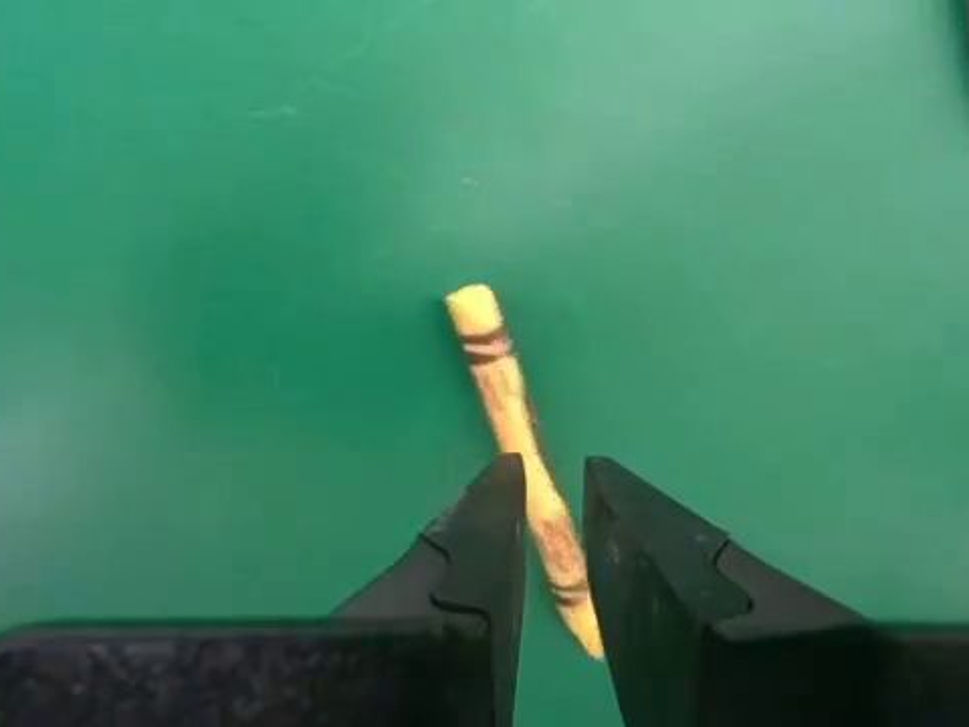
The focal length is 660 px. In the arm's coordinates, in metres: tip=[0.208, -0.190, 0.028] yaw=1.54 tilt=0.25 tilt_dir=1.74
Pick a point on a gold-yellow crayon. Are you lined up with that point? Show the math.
Gold-yellow crayon: pixel (471, 303)
Where the gripper would land: (515, 427)
Offset right in the image: about -0.009 m
Offset up in the image: about 0.026 m
Image right, in the arm's axes = (cos(yaw), sin(yaw)) = (cos(1.54), sin(1.54)) = (0.031, 1.000)
Image up, in the arm's axes = (-sin(yaw), cos(yaw)) = (-1.000, 0.031)
Move = offset right * image right + offset up * image up = -0.009 * (0.031, 1.000) + 0.026 * (-1.000, 0.031) = (-0.026, -0.008) m
Target = tip + move = (0.208, -0.190) + (-0.026, -0.008) = (0.182, -0.198) m
Length of the move = sqrt((-0.026)^2 + (-0.008)^2) = 0.027 m
Lined up (within 0.02 m)? 0.027 >= 0.02, so no
